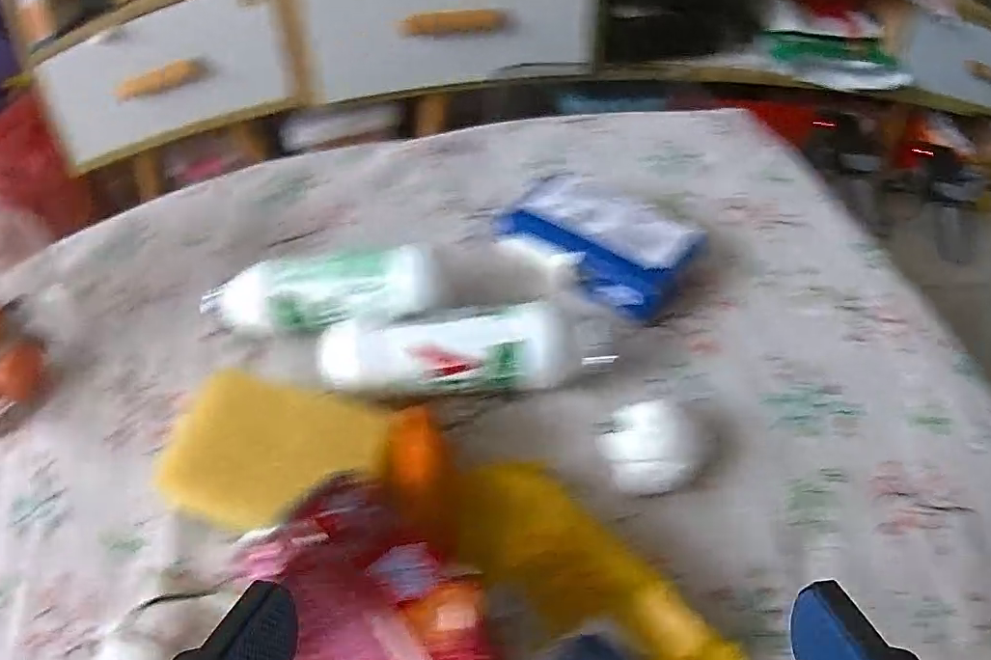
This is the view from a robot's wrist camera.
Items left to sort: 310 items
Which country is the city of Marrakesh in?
Morocco
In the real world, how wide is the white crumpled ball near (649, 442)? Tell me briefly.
Around 0.042 meters across.
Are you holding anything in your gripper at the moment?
No, my gripper's fingers are wide apart and don't appear to be holding anything.
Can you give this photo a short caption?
Assorted household items lie scattered on a table with a floral cover.
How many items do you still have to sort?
310 items
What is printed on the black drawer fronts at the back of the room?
The drawer fronts are white, not black.
